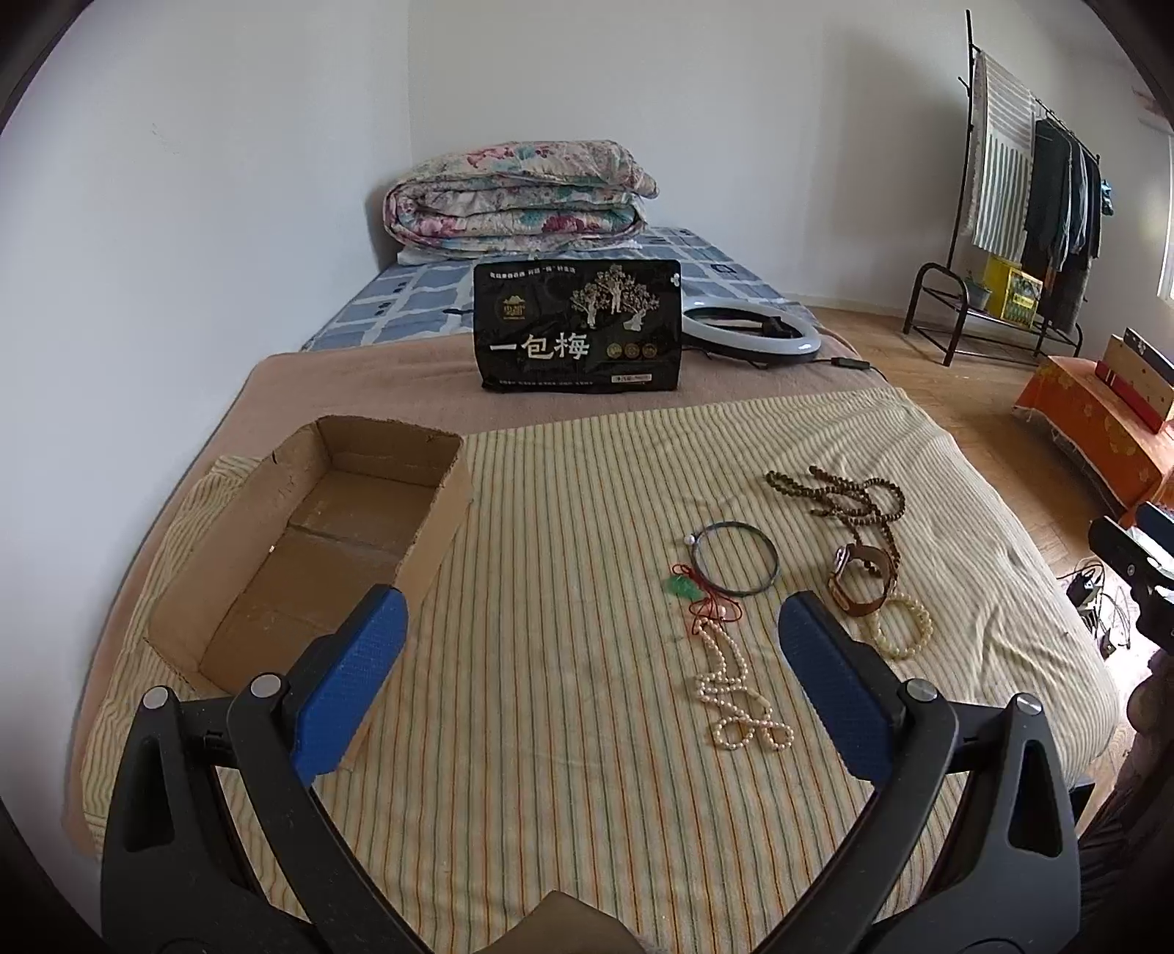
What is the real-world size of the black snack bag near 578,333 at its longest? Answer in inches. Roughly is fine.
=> 9 in, roughly.
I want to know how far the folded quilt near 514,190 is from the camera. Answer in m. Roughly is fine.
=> Depth: 1.03 m.
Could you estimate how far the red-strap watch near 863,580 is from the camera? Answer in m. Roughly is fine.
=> Roughly 0.31 m from the viewpoint.
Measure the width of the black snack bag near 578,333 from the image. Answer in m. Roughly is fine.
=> About 0.15 m across.
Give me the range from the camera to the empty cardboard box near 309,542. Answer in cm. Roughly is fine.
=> It's roughly 32 cm from the lens.
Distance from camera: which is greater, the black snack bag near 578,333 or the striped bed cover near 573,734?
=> the black snack bag
